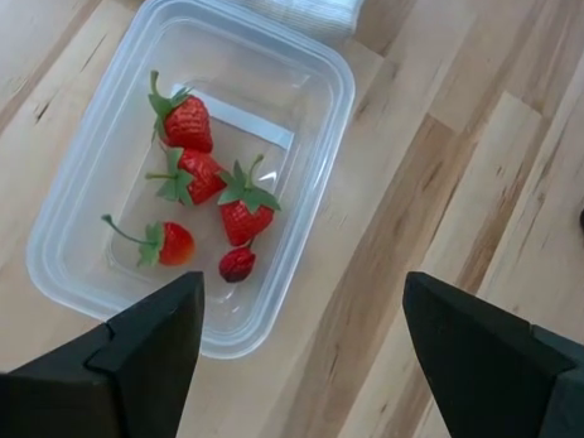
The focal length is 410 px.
Who's closer to the camera, the spot at [313, 44] or the spot at [395, 202]?
spot at [313, 44]
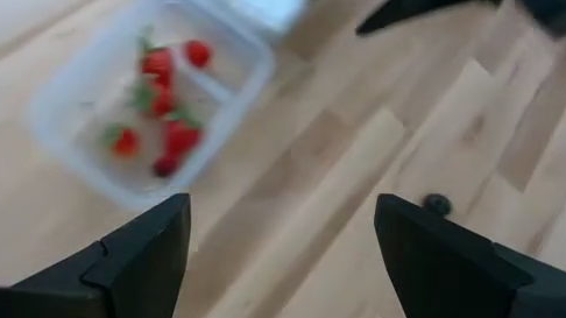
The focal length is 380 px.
Who's closer to the camera, the tub near [89, 101] or the spot at [177, 287]?
spot at [177, 287]
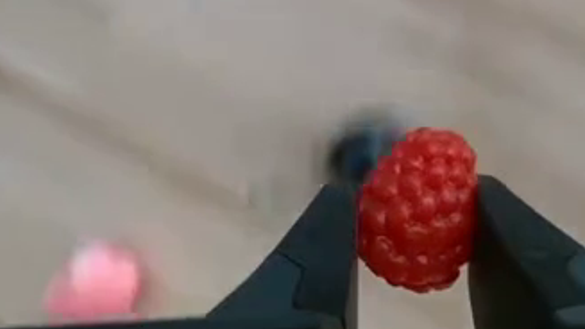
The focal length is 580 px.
Who's closer to the camera, the spot at [353, 213] or the spot at [294, 134]?
spot at [353, 213]
